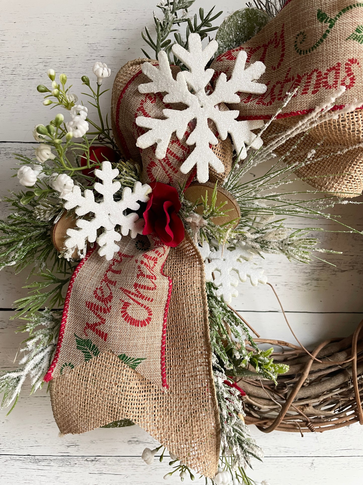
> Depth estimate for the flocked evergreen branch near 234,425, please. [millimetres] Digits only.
371
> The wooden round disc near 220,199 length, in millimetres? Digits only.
43
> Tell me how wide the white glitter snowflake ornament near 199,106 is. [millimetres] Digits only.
90
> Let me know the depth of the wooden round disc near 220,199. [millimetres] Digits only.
333
